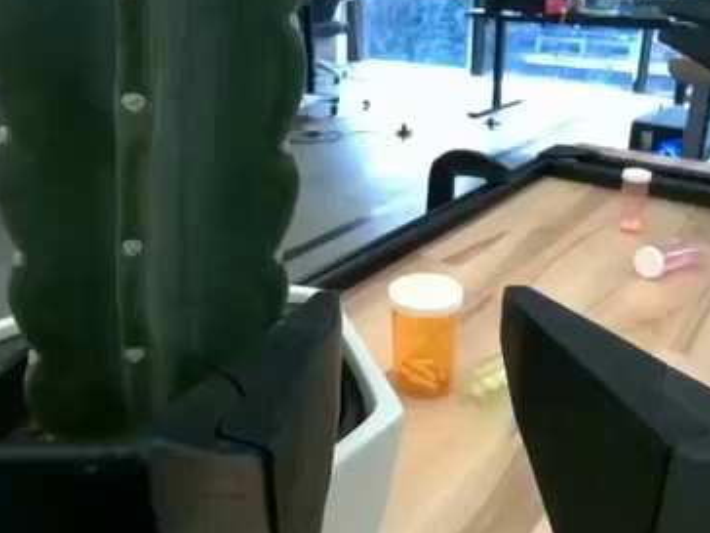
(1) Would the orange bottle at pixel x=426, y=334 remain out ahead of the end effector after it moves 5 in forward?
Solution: Yes.
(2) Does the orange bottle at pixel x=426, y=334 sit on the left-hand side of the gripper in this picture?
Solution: No.
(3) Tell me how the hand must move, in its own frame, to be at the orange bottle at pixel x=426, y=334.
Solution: Right 1.1 in, down 5.7 in and forward 9.1 in.
